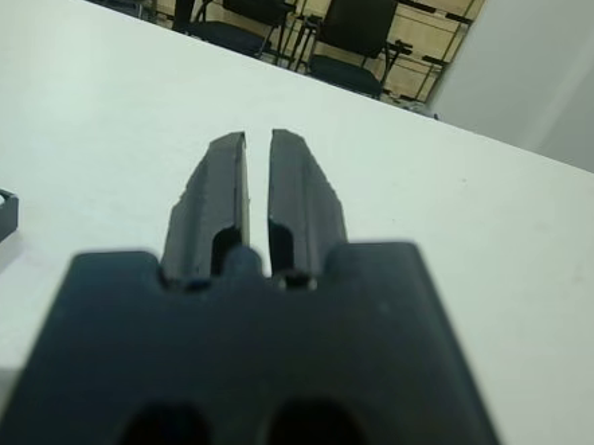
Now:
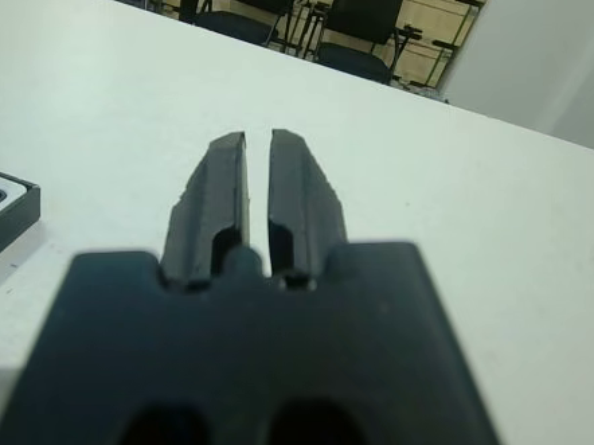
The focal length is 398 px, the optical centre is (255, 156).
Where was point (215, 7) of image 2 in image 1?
[209, 17]
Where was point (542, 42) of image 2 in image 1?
[529, 60]
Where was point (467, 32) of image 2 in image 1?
[456, 49]
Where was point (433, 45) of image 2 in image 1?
[423, 60]
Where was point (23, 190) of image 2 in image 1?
[1, 200]
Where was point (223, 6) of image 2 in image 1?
[217, 16]
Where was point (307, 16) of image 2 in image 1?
[300, 29]
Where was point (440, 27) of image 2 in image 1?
[430, 43]
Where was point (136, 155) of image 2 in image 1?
[121, 165]
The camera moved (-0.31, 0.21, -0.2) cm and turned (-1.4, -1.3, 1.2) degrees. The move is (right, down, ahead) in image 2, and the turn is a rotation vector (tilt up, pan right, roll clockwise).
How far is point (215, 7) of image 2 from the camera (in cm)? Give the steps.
In image 1: (209, 17)
Lens distortion: small
With the camera's turn undone = (209, 17) rotated by (1.4, 1.3, -1.2) degrees = (215, 7)
Parallax in x = 215 − 215 = 0 px, too small to triangulate
Depth by eye ≈ 266.4 cm
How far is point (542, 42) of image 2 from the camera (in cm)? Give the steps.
In image 1: (529, 60)
Lens distortion: small
With the camera's turn undone = (529, 60) rotated by (1.4, 1.3, -1.2) degrees = (542, 42)
Parallax in x = 542 − 542 = 0 px, too small to triangulate
Depth by eye ≈ 225.2 cm
